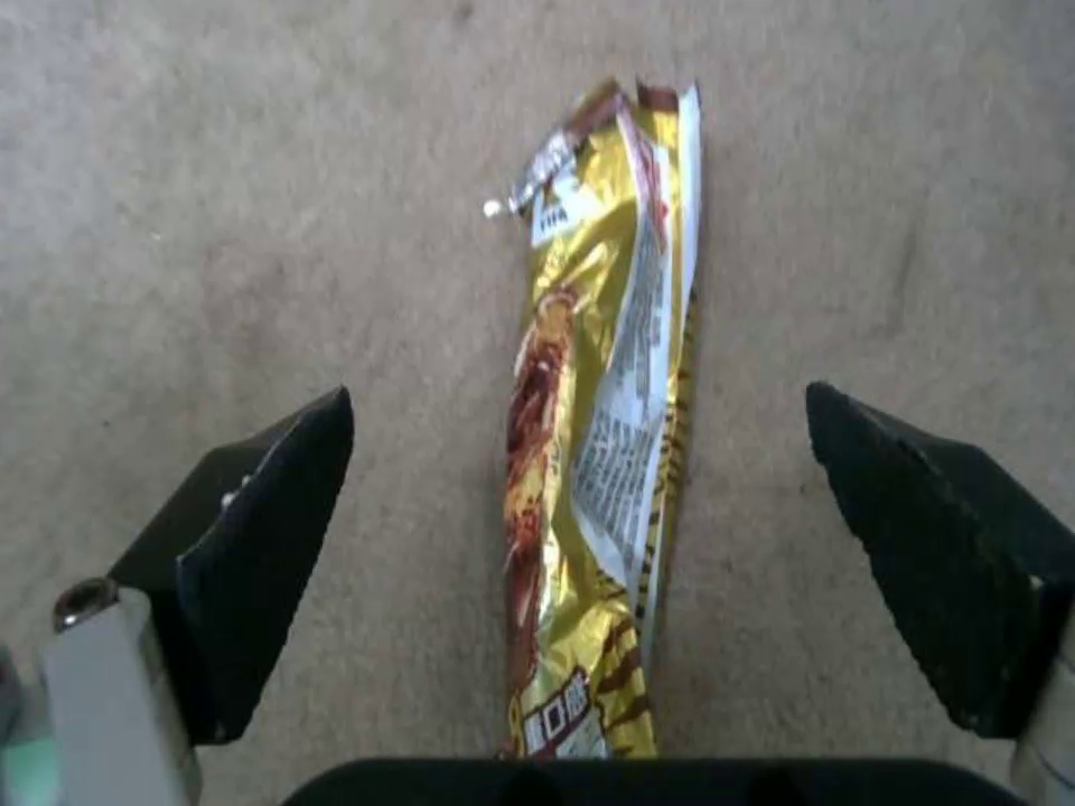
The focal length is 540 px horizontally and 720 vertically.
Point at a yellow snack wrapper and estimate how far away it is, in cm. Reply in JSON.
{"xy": [587, 448], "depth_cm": 13.8}
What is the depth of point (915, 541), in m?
0.088
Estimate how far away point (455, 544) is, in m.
0.160
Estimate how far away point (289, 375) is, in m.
0.181
